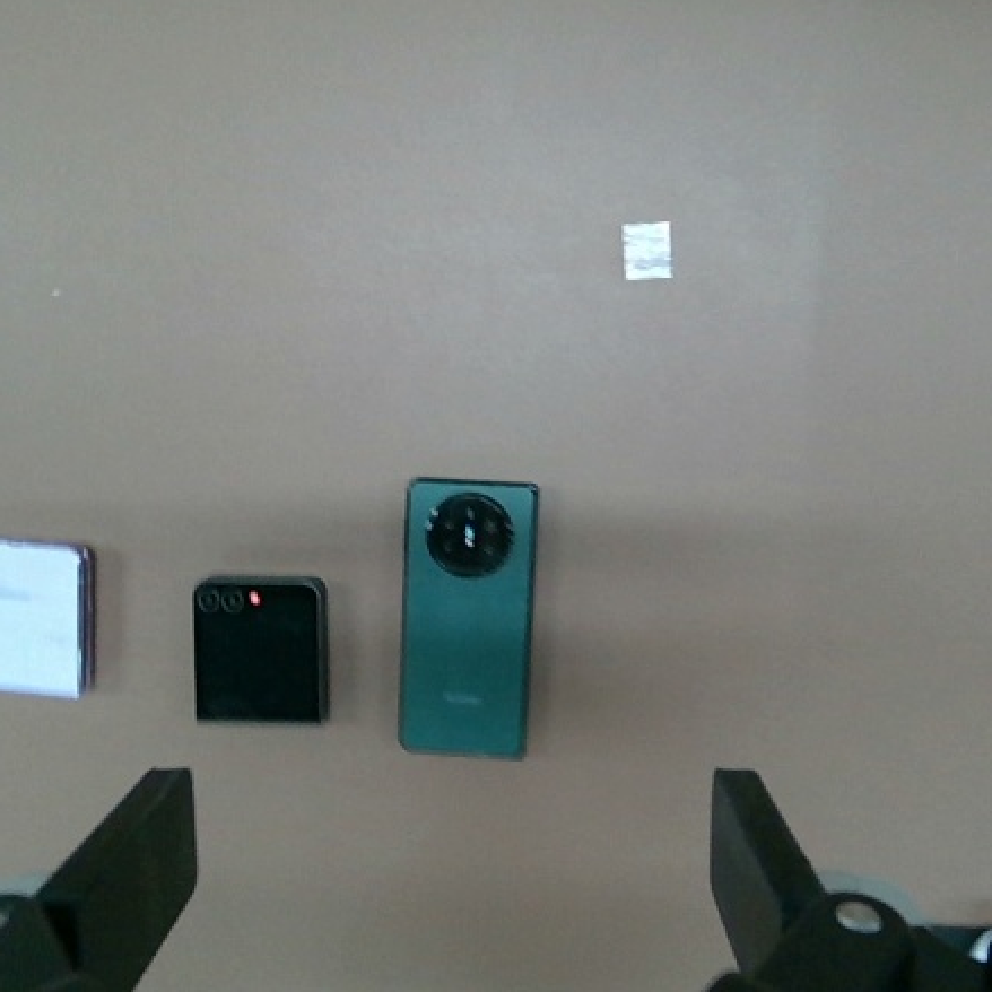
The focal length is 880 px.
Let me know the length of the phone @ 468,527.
Judging from the image, the phone @ 468,527 is about 15.5 cm long.
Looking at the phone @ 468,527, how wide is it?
In reality, the phone @ 468,527 is 7.1 cm wide.
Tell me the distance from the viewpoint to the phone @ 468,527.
Relative to the camera, the phone @ 468,527 sits at a depth of 47.6 cm.
